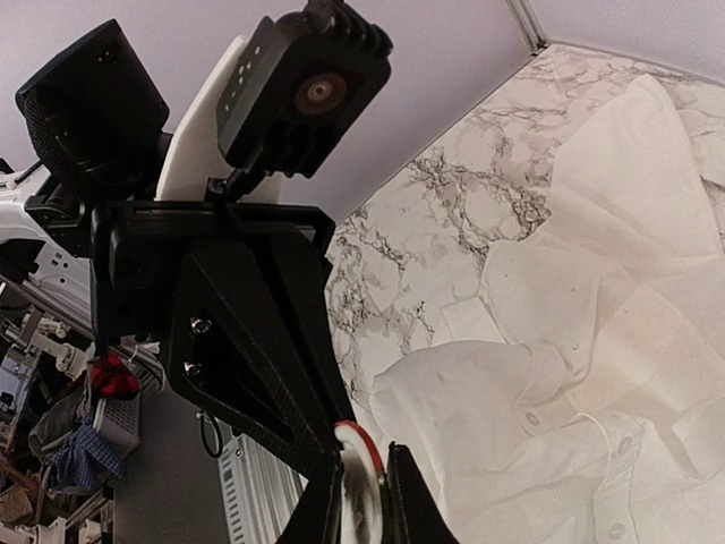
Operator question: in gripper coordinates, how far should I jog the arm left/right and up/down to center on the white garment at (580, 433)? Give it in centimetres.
Right by 12.7 cm; down by 7.5 cm
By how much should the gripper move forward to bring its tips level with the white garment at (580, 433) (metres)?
0.061 m
